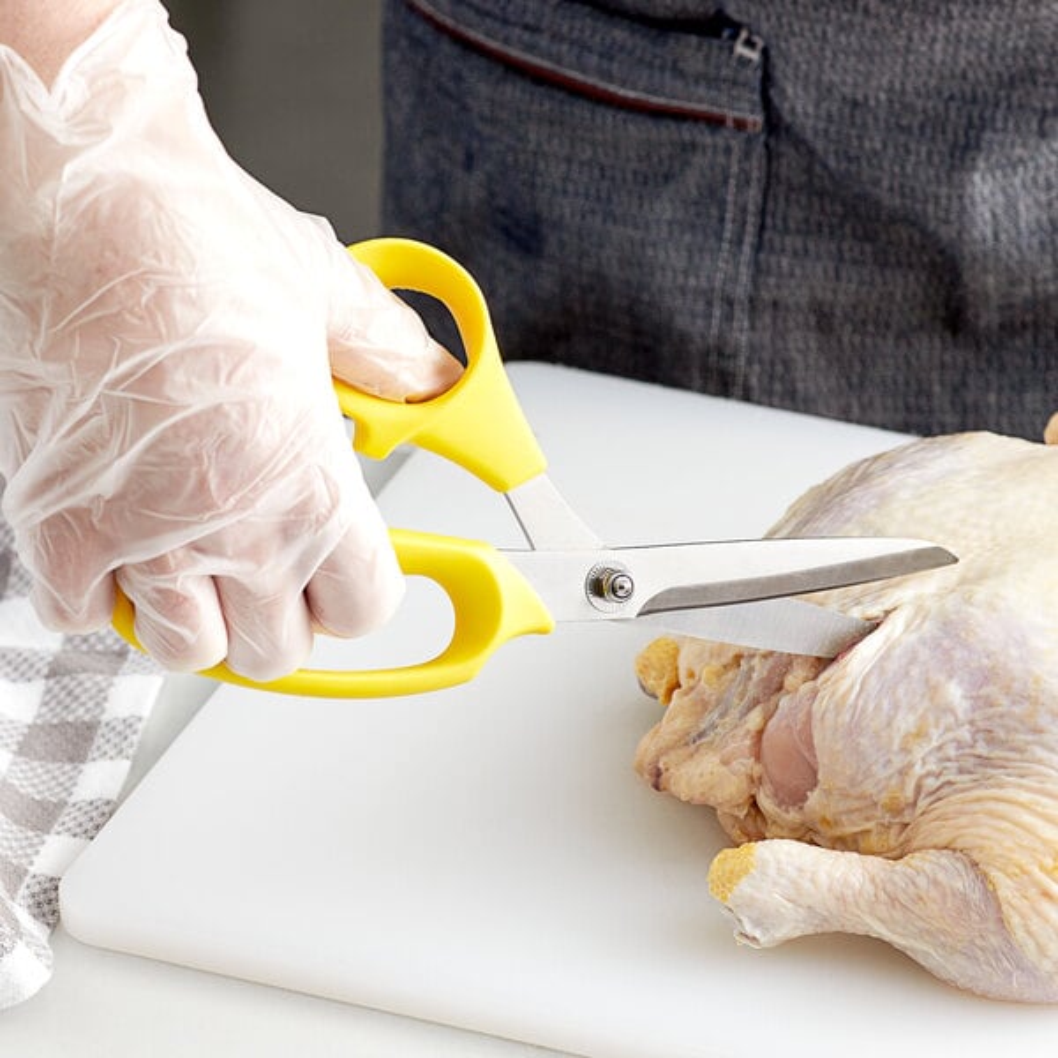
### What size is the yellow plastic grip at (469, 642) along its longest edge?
10.3 cm

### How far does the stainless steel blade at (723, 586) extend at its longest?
11.2 cm

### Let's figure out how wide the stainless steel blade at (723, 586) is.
2.5 cm

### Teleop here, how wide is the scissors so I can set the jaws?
9.9 cm

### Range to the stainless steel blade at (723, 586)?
73.3 cm

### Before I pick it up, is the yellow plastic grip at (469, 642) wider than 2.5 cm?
yep

